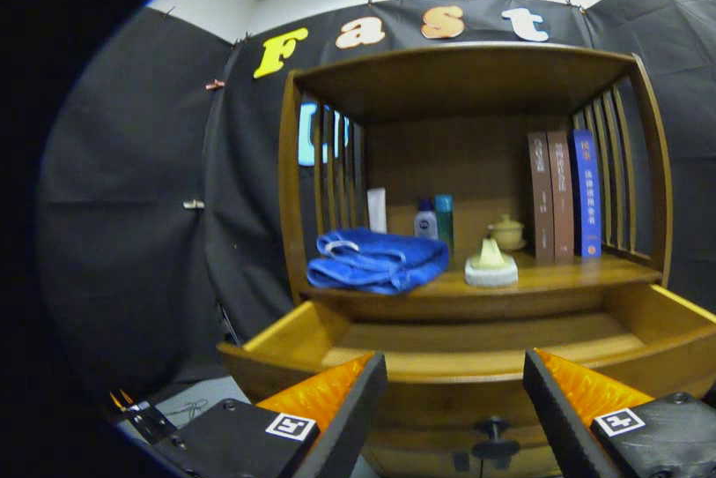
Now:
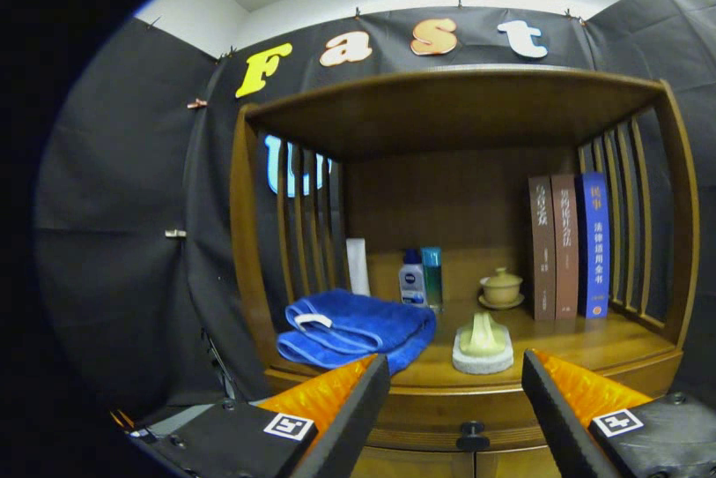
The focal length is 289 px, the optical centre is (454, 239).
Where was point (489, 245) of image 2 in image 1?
[494, 197]
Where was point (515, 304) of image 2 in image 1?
[518, 247]
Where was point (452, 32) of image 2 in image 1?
[459, 18]
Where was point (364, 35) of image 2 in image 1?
[376, 20]
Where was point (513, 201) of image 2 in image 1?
[514, 160]
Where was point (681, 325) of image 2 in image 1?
[664, 256]
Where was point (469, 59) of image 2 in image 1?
[476, 40]
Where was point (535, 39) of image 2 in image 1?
[537, 25]
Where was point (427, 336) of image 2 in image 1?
[442, 265]
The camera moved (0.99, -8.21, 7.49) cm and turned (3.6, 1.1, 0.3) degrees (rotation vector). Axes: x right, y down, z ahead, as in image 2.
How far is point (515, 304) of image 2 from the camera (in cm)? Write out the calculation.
Same point in image 1: (518, 247)
Lens distortion: too large to triangulate
Depth by eye ~ 51.3 cm
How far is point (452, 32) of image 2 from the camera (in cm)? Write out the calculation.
Same point in image 1: (459, 18)
Lens distortion: too large to triangulate
Depth by eye ~ 90.7 cm
